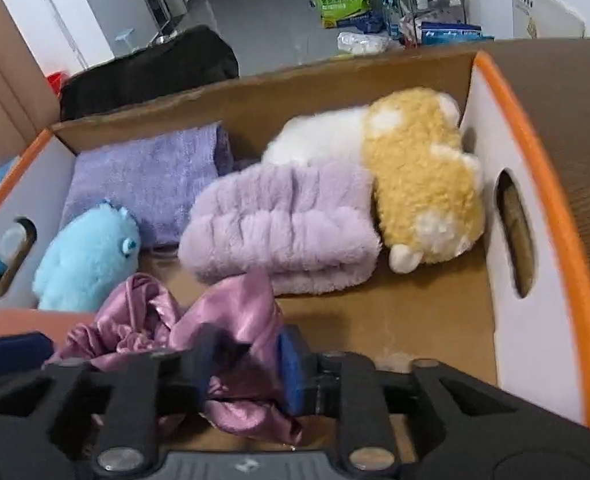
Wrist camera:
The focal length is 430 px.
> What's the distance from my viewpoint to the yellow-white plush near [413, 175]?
193 mm
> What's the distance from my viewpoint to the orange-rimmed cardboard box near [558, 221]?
131 mm
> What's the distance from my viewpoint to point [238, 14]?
3035 mm
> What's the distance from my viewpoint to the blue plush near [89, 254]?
223 mm
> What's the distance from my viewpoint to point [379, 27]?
2139 mm
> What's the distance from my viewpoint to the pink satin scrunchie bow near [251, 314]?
139 mm
